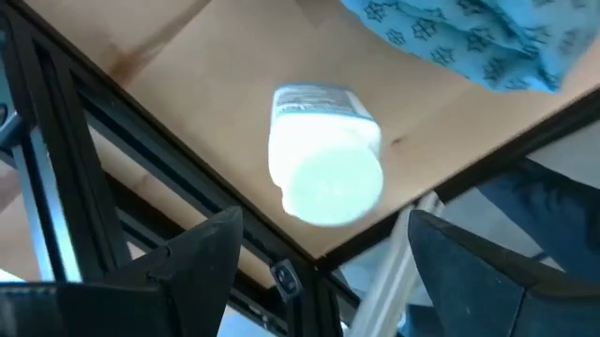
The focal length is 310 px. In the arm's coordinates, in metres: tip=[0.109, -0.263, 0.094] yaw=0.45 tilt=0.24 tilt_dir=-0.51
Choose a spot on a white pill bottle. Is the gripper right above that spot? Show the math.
White pill bottle: pixel (323, 154)
Where the gripper would land: (325, 209)
Offset right in the image: about 0.000 m
Offset up in the image: about 0.021 m
Image right, in the arm's axes = (cos(yaw), sin(yaw)) = (cos(0.45), sin(0.45)) = (0.900, 0.435)
Image up, in the arm's axes = (-sin(yaw), cos(yaw)) = (-0.435, 0.900)
Move = offset right * image right + offset up * image up = 0.000 * (0.900, 0.435) + 0.021 * (-0.435, 0.900) = (-0.009, 0.019) m
Goal = tip + move = (0.109, -0.263) + (-0.009, 0.019) = (0.100, -0.244) m
Length of the move = sqrt((-0.009)^2 + 0.019^2) = 0.021 m
Lined up (within 0.02 m)? 0.021 >= 0.02, so no
